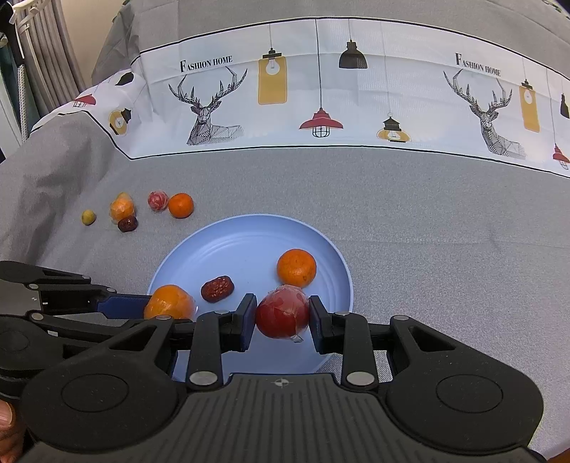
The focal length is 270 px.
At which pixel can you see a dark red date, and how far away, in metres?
[217,289], 0.252 metres

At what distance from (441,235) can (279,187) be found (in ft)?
0.754

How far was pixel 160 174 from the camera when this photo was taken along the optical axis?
1.471ft

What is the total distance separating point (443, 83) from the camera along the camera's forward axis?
41.2cm

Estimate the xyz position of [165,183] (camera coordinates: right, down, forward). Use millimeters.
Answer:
(-204, -97, 427)

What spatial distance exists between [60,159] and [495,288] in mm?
683

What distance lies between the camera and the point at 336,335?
0.097 metres

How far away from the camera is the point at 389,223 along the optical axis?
0.308m

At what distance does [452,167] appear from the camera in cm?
37.0

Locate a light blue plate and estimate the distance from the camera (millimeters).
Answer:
[185,260], 288 millimeters

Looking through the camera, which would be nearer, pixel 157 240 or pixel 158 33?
pixel 157 240

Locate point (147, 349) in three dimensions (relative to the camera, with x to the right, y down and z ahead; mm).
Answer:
(-40, 32, 66)

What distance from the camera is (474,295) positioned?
0.225 metres

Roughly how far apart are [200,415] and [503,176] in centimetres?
53.1

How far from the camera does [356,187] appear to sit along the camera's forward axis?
1.176 feet

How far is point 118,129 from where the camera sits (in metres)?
0.475

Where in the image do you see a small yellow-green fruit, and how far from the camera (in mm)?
(88, 216), 369 mm

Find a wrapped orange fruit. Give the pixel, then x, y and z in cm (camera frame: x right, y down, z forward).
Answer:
(170, 303), at (-7.8, 4.5, 17.2)

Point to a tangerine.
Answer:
(296,268)

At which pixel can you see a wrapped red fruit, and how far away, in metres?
(282, 311), 0.129 metres

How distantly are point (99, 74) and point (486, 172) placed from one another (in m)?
1.049

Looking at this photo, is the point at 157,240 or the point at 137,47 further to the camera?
the point at 137,47
